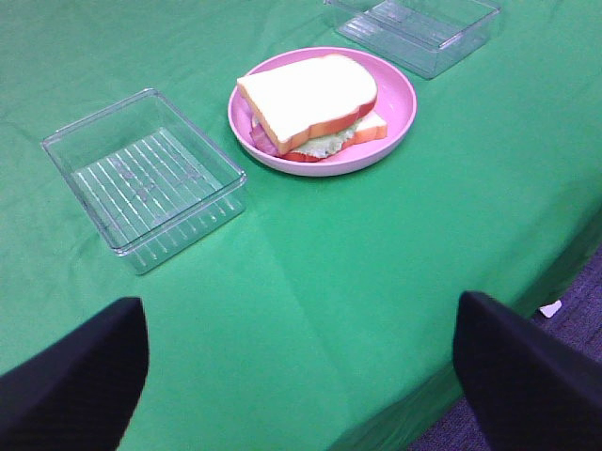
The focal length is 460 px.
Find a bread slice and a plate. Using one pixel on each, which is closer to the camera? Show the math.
Bread slice: pixel (302, 101), depth ≈ 48.7 cm
Plate: pixel (396, 102), depth ≈ 53.9 cm
Compare the depths: 48.7 < 53.9
Answer: bread slice
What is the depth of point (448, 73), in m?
0.591
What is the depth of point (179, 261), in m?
0.431
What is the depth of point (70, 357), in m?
0.087
